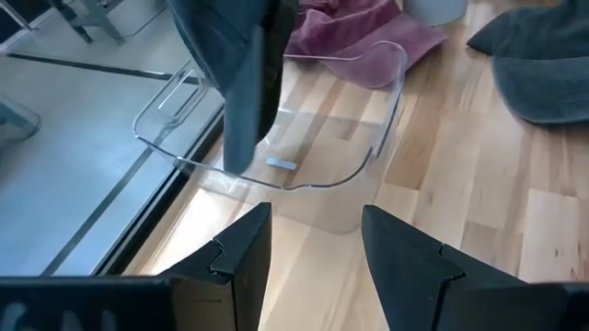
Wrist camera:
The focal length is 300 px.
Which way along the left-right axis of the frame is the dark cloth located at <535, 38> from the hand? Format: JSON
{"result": "right"}
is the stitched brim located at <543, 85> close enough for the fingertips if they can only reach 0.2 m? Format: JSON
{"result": false}
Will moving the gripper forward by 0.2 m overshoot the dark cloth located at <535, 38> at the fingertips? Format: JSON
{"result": false}
